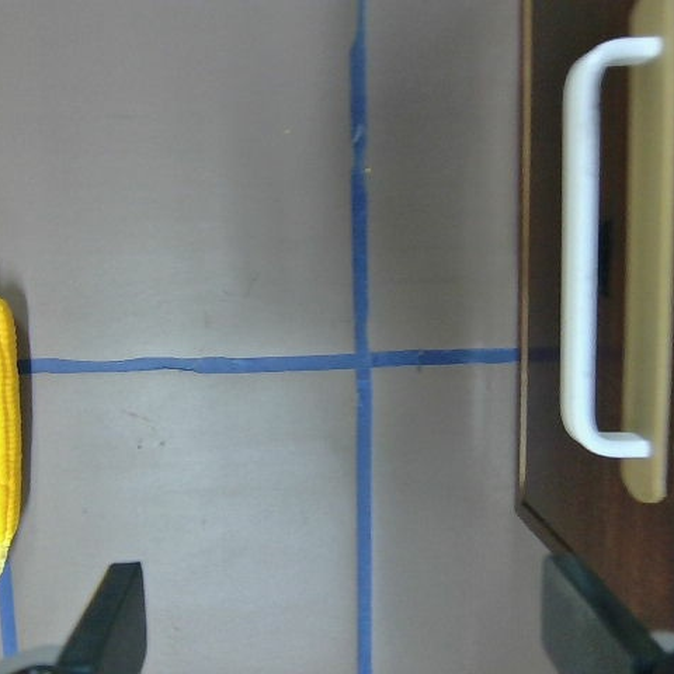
Input: which way to nudge the arm for the white handle at (625, 49), left or right
Answer in a sentence.
Output: Relative to the end effector, the white handle at (625, 49) falls on the right.
Input: How far past the fingertips, in the pointing direction, is the white handle at (625, 49)? Answer in a sentence.
Output: Depth-wise, along the approach, the white handle at (625, 49) lies in front of the fingers by 10.7cm.
Input: Which way, up or down in its own camera frame, should the end effector shift to point directly at the white handle at (625, 49)? Answer in a sentence.
Output: In image space, the end effector points at the white handle at (625, 49) after moving up.
